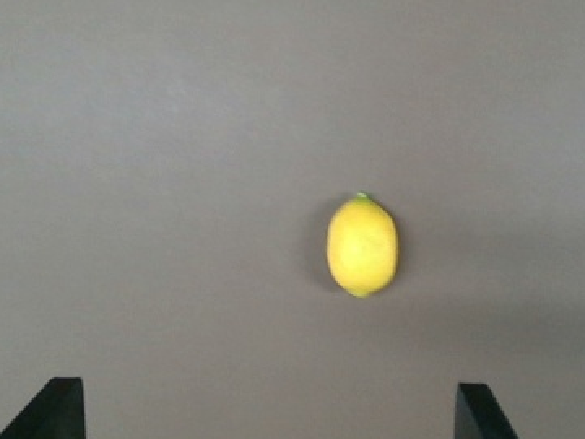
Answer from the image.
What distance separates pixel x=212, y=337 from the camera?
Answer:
About 0.624 meters
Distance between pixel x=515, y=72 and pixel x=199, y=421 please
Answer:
About 0.457 meters
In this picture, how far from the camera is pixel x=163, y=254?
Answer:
About 0.621 meters
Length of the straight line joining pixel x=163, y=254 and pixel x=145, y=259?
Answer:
About 0.018 meters
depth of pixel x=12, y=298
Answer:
About 0.633 meters
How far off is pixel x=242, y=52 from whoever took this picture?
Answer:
About 0.601 meters
